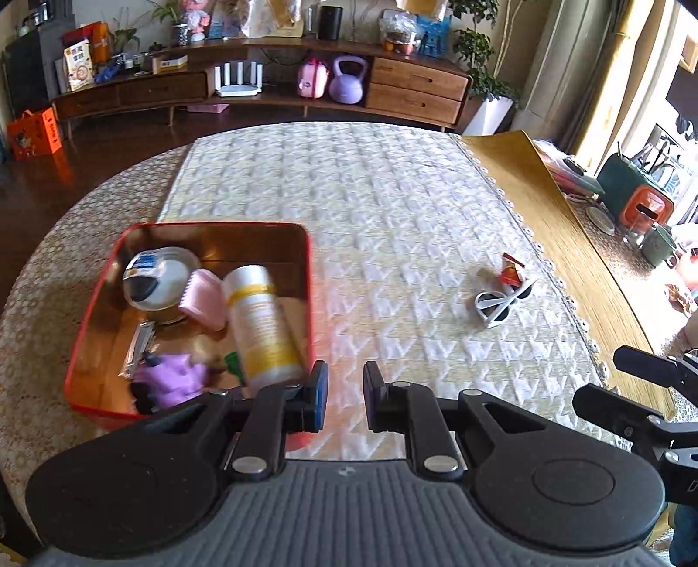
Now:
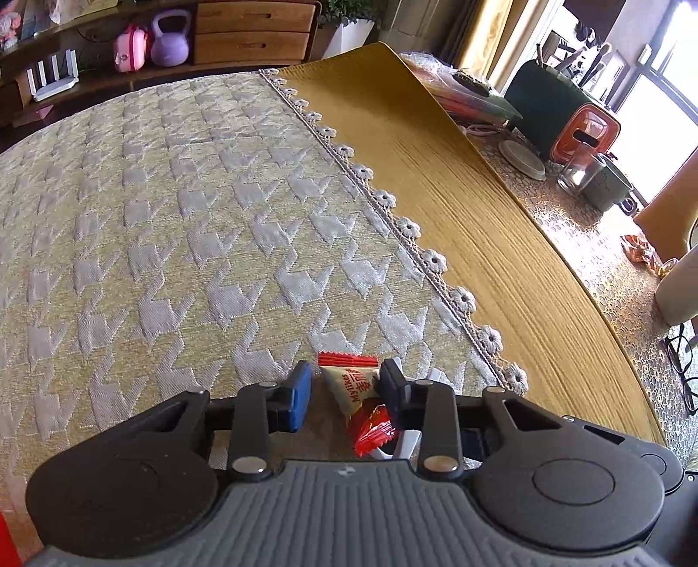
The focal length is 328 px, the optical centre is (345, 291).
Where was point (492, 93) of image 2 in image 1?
[586, 174]
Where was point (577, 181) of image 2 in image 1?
[637, 241]
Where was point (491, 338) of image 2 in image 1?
[561, 283]
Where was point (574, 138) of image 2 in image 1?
[637, 209]
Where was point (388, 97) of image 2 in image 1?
[523, 167]
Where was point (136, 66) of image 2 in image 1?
[316, 95]
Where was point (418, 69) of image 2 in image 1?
[542, 152]
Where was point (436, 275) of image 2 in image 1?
[539, 251]
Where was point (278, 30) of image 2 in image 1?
[437, 94]
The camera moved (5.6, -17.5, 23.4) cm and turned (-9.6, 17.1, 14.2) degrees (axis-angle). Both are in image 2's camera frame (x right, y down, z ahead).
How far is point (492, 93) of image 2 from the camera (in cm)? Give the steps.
Match in image 1: (586, 174)
Lens distortion: too large to triangulate
Estimated depth ≈ 40.3 cm
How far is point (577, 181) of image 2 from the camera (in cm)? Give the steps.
Match in image 1: (637, 241)
Lens distortion: too large to triangulate
Estimated depth ≈ 42.3 cm
